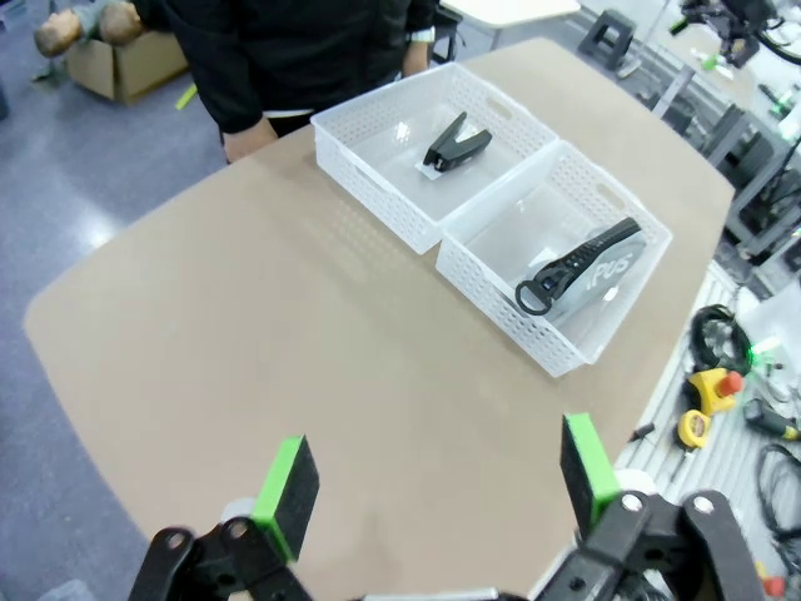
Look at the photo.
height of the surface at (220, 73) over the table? about 2.4 in
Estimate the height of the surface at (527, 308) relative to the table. about 3.0 in
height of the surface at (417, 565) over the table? about 0.0 in
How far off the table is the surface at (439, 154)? about 1.1 in
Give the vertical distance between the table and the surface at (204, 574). about 12.2 in
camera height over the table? about 17.0 in
